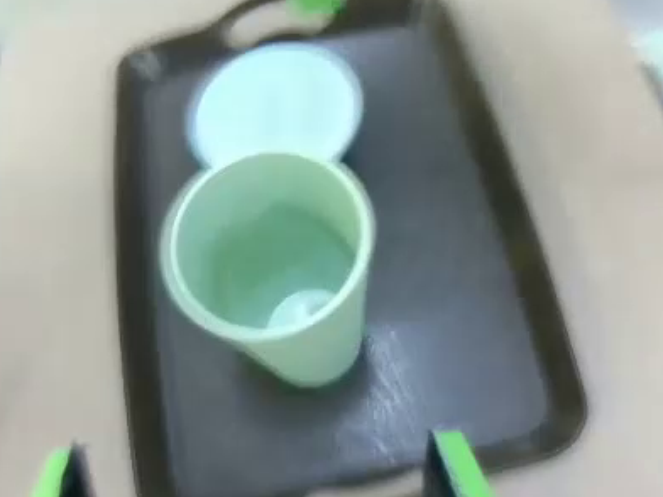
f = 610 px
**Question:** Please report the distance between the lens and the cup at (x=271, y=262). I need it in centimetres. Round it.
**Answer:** 37

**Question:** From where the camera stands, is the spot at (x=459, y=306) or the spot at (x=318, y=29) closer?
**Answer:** spot at (x=459, y=306)

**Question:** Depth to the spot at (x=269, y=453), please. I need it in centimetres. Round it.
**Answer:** 37

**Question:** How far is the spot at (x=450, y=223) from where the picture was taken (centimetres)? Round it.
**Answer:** 43

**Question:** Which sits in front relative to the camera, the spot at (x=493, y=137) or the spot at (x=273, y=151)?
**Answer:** spot at (x=273, y=151)

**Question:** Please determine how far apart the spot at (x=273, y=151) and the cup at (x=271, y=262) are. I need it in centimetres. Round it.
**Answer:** 11

